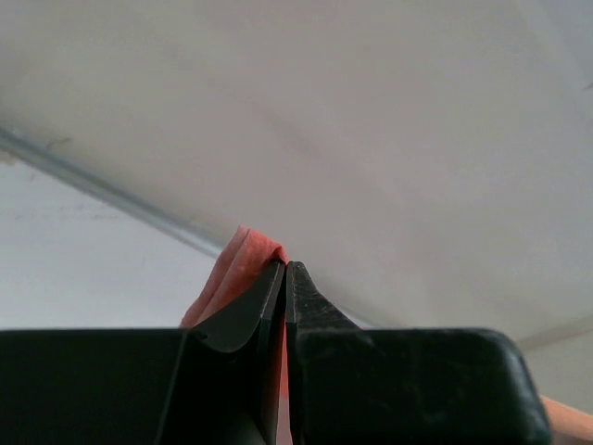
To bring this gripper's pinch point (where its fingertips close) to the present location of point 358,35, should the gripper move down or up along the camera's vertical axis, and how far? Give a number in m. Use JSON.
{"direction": "up", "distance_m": 0.222}

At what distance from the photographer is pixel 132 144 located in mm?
537

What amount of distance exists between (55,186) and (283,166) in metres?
0.339

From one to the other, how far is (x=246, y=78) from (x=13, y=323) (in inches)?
15.89

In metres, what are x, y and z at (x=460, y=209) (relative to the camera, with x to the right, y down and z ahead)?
(0.249, -0.029, 0.556)

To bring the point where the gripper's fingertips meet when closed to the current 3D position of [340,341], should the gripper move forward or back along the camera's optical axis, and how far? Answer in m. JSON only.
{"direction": "back", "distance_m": 0.116}

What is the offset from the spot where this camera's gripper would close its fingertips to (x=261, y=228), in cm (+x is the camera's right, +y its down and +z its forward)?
(-6.1, -1.5, 50.0)

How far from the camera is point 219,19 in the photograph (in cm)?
38.9

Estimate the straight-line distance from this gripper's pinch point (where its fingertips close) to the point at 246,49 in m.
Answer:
0.345

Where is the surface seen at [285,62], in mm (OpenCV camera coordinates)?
(-15, -190, 416)

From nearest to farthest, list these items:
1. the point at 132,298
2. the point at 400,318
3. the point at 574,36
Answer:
the point at 574,36, the point at 132,298, the point at 400,318

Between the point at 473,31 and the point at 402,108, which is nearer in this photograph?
the point at 473,31

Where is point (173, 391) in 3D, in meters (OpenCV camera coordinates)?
(-0.011, 0.014, 0.031)

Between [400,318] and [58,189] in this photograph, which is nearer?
[58,189]

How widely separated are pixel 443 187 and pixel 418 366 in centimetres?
54.0

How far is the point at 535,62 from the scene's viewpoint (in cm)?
38.6

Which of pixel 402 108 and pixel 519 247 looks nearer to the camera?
pixel 402 108

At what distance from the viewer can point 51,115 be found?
1.682ft

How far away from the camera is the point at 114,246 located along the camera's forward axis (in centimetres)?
54.3

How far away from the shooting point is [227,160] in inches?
21.26

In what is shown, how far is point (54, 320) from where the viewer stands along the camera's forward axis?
45.3 centimetres

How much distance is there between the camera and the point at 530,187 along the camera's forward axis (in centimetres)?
51.1

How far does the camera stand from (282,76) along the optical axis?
16.90 inches

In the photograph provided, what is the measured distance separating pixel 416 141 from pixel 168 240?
0.417 meters

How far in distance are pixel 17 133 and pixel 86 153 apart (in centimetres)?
9.5

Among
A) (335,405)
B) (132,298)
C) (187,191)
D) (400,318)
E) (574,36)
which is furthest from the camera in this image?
(400,318)

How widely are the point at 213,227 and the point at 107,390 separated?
646mm
